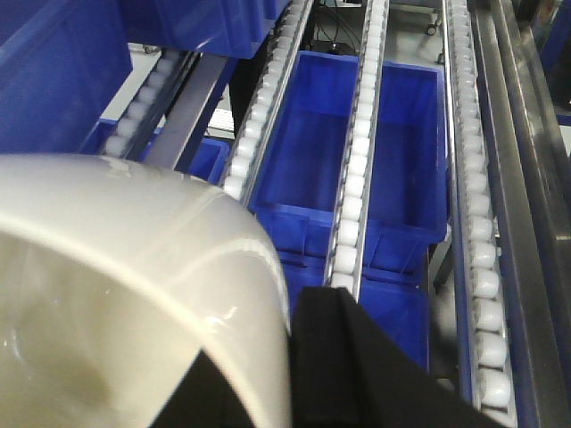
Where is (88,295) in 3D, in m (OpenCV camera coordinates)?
(-0.067, 0.032, 0.152)

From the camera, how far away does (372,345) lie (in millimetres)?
87

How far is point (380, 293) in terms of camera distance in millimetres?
847

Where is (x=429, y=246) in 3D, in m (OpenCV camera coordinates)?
(0.268, 0.085, 0.825)

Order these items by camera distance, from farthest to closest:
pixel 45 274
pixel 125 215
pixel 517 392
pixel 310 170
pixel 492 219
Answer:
pixel 310 170
pixel 492 219
pixel 517 392
pixel 45 274
pixel 125 215

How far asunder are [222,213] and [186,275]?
30mm

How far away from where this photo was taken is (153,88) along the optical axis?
0.650 meters

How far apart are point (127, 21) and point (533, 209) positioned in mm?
586

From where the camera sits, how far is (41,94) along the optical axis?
0.458 meters

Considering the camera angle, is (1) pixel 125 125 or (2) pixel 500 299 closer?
(2) pixel 500 299

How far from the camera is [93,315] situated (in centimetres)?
15.2

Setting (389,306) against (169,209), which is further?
(389,306)

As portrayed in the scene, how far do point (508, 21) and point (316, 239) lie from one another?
0.522 metres

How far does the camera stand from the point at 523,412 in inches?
15.98

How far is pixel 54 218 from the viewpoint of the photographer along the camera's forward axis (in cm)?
7.4

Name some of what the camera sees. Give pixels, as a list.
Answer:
- white bin [135,294]

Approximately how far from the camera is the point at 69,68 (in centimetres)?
49.5
